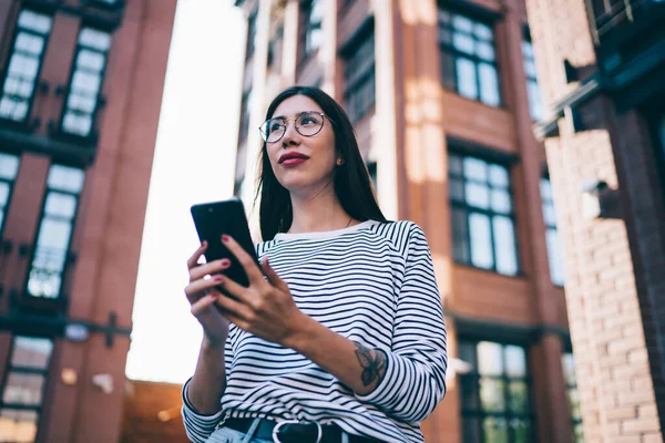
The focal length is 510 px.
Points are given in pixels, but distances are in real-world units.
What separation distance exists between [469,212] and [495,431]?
4524mm

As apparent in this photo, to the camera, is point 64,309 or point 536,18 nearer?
point 536,18

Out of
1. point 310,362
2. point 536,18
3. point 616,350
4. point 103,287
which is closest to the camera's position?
point 310,362

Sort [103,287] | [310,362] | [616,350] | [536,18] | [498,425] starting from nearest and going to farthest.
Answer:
[310,362], [616,350], [536,18], [498,425], [103,287]

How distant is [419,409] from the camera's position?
1.25 meters

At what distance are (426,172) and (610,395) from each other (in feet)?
22.6

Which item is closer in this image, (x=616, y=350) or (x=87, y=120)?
(x=616, y=350)

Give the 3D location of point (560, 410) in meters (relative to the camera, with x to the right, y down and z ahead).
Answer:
(4.53, 3.76, 10.23)

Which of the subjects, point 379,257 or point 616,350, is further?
point 616,350

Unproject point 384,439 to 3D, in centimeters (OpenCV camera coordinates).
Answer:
(12, 50, 119)

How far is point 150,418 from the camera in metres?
14.1

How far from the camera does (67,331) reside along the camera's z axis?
11016 millimetres

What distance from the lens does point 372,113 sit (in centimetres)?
1243

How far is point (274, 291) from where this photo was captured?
104 cm

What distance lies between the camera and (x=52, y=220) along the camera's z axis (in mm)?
11742

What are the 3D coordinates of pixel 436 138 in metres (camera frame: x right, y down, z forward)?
(2.29, -1.82, 11.35)

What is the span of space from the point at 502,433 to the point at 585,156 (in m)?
6.62

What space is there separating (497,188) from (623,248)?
7413mm

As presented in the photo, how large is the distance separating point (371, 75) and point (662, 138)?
8.71 meters

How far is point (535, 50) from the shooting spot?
665 centimetres

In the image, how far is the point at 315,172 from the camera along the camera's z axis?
1697 millimetres

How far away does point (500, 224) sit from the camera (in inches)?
464

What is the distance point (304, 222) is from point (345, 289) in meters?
0.42
